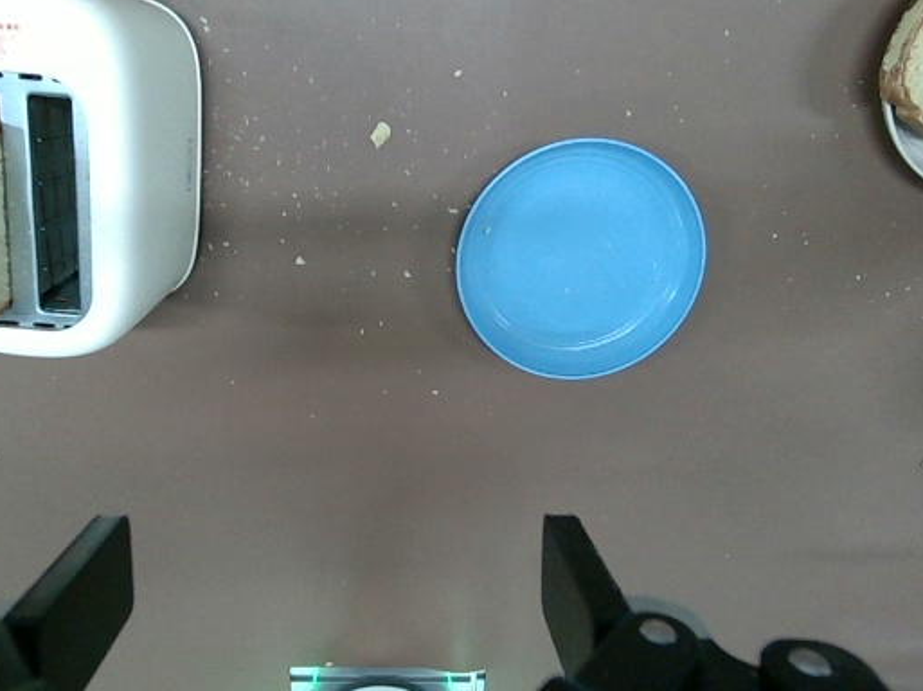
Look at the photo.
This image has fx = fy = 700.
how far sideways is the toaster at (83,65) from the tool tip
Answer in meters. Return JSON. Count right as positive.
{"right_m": -0.154}
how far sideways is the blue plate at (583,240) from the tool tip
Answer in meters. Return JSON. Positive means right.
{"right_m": 0.172}
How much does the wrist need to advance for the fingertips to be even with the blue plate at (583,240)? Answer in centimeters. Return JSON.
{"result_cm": 40.7}
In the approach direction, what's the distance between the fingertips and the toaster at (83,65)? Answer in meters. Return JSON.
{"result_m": 0.228}
